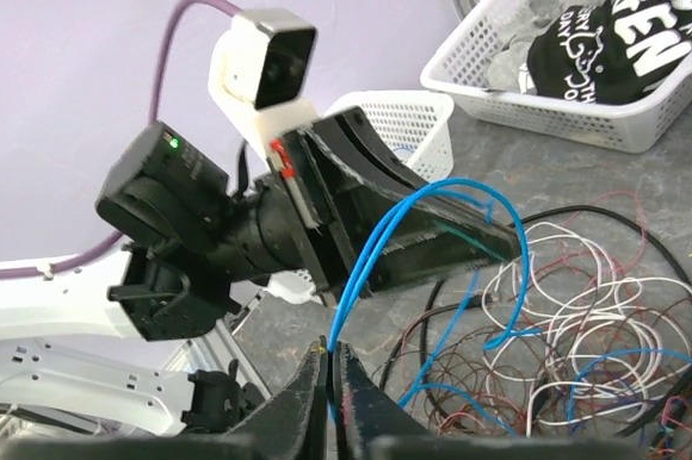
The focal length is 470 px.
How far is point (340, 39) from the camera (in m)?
0.765
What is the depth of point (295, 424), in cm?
8.2
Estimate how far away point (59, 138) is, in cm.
63.0
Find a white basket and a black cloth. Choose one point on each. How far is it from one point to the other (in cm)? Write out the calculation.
White basket: pixel (630, 128), depth ≈ 47.3 cm
Black cloth: pixel (611, 53), depth ≈ 47.4 cm
Difference in the image plane ≈ 8.0 cm
Depth difference = 47.4 - 47.3 = 0.1 cm
Total distance = √(difference in the image plane² + depth difference²) = √(8.0² + 0.1²) = 8.0 cm
